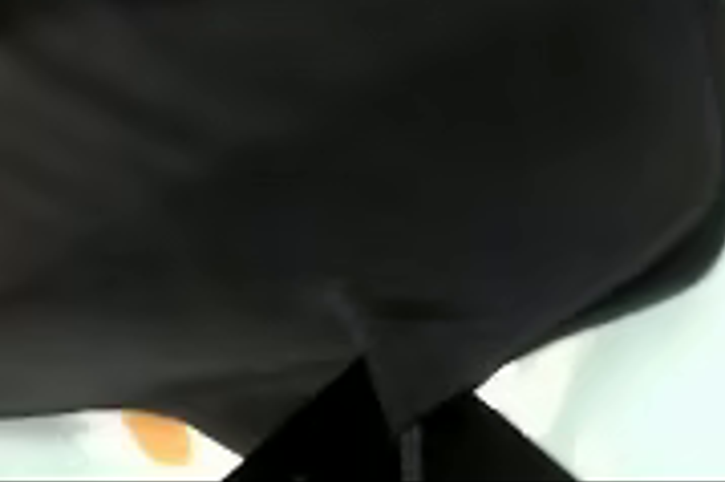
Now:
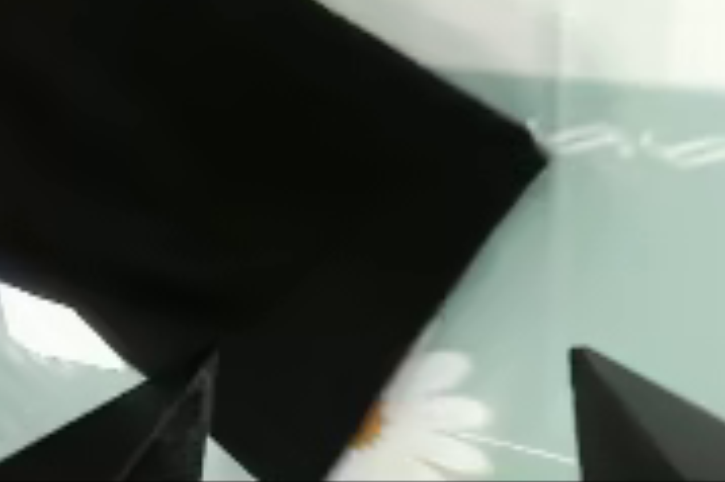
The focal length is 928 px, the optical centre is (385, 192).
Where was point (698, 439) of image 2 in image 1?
on the gripper
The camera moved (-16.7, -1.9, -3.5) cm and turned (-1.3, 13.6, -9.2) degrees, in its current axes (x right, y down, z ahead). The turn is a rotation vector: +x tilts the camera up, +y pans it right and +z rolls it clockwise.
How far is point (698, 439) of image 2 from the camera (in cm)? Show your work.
Match in image 1: it moves with the camera, so can't triangulate
Depth: about 14.7 cm
